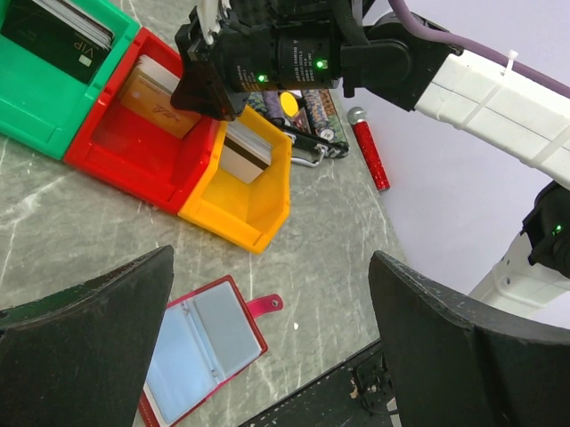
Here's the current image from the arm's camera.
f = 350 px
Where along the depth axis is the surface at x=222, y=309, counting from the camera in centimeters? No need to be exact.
~40 centimeters
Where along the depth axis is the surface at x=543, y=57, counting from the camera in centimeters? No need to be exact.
~65 centimeters
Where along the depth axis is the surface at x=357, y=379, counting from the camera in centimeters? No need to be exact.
~51 centimeters
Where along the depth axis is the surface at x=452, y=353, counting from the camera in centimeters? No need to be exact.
~7 centimeters
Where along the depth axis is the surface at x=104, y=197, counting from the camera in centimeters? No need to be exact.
~37 centimeters
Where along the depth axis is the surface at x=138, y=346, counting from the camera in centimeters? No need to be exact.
~11 centimeters
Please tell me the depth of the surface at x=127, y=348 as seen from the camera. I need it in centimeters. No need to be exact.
~11 centimeters
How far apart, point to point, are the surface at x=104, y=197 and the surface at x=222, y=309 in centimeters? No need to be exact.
~18 centimeters
